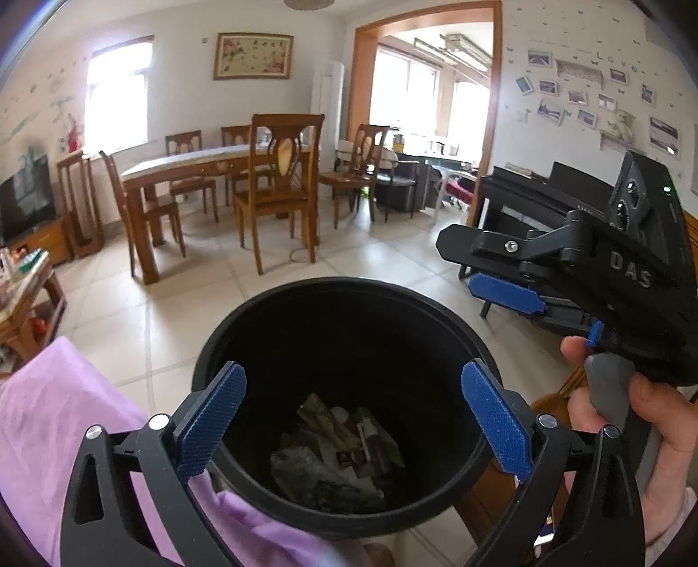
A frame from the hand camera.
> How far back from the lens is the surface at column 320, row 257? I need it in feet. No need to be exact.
7 ft.
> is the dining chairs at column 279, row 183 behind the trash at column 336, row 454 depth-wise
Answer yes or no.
Yes.
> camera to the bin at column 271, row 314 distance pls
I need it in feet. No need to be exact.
1 ft.
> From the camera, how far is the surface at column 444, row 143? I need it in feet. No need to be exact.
12 ft.
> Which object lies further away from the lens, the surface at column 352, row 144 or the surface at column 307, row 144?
The surface at column 352, row 144.
